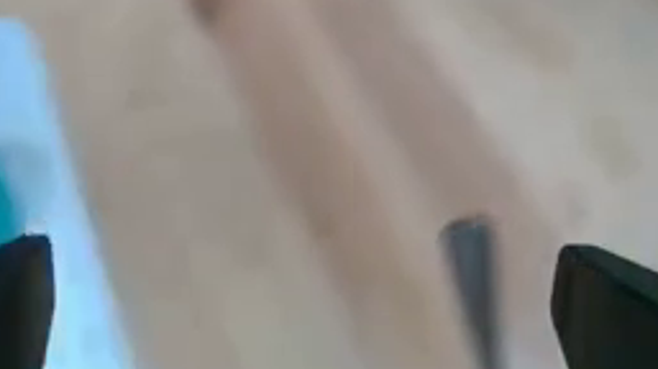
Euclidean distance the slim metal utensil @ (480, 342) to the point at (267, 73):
14.3cm.
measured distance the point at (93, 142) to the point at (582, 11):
21.6cm.
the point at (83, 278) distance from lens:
31.6cm.
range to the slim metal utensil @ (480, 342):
30.0cm.
